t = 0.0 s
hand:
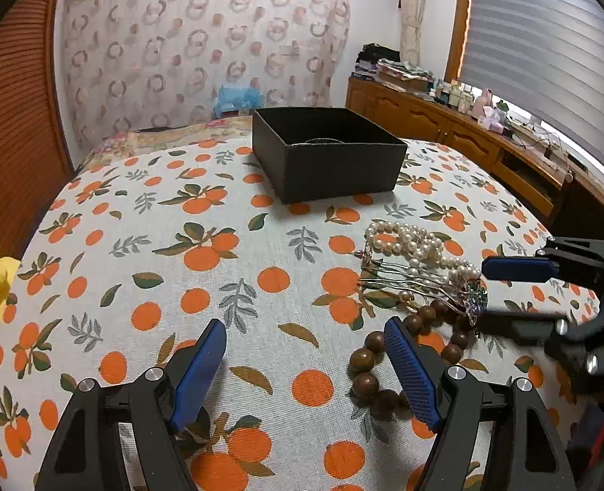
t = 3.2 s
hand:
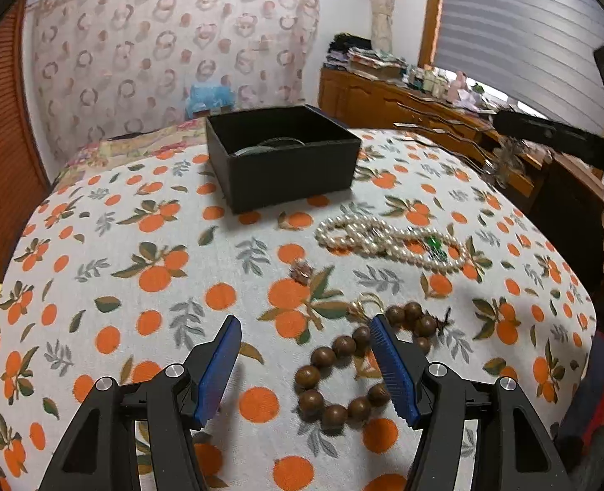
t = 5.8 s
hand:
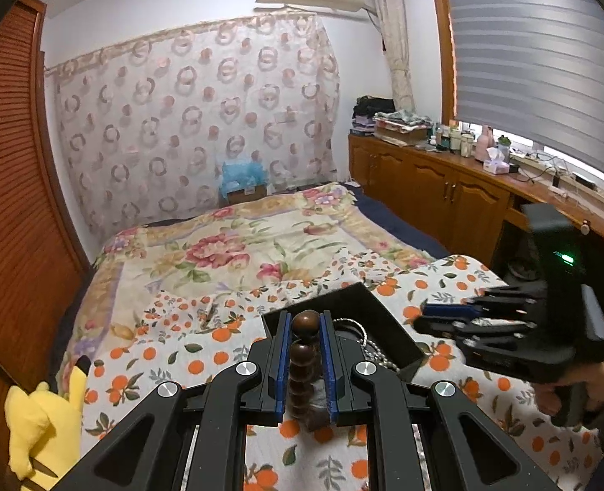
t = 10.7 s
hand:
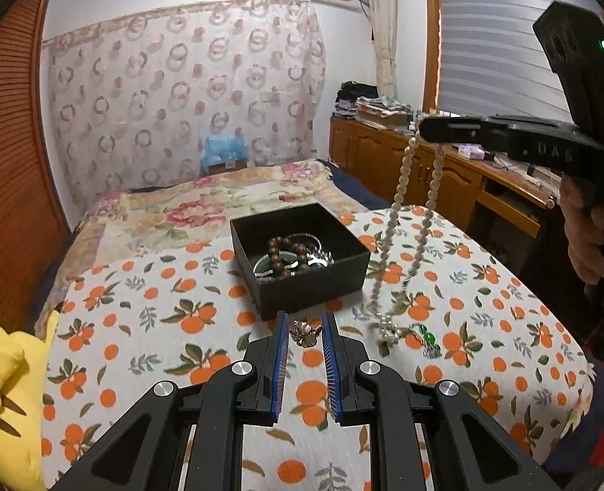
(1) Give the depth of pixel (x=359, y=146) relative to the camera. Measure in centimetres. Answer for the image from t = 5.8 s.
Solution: 208.2 centimeters
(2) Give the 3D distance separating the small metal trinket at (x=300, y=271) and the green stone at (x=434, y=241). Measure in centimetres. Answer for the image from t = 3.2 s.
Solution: 13.2 centimeters
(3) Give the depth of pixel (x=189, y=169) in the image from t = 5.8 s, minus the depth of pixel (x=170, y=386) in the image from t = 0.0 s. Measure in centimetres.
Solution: 173.9 centimeters
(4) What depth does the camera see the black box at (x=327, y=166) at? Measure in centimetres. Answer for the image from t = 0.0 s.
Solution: 21.3 centimeters
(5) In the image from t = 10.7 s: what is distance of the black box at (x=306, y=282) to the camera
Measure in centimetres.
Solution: 25.4 centimeters
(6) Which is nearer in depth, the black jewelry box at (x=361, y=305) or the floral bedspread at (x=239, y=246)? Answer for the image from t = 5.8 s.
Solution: the black jewelry box
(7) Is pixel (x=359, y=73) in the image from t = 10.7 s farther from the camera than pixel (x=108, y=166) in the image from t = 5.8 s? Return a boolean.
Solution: true
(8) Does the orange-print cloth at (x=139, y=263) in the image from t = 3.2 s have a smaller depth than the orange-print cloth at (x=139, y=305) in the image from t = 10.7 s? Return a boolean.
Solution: true
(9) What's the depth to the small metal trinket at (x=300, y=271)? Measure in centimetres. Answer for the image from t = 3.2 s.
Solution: 18.3 centimeters
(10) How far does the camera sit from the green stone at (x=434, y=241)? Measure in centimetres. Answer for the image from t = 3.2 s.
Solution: 21.9 centimeters
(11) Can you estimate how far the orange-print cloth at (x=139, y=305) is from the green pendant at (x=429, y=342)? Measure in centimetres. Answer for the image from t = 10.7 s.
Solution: 34.3 centimeters
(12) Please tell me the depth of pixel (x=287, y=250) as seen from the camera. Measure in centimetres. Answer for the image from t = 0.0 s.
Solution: 18.8 centimeters
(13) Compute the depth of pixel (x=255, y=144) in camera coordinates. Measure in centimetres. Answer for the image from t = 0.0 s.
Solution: 28.2 centimeters
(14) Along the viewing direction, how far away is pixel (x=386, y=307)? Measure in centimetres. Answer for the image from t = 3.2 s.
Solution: 16.6 centimeters
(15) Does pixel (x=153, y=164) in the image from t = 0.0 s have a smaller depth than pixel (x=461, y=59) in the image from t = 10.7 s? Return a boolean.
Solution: true
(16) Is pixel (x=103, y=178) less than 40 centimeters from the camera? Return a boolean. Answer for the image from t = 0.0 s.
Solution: true
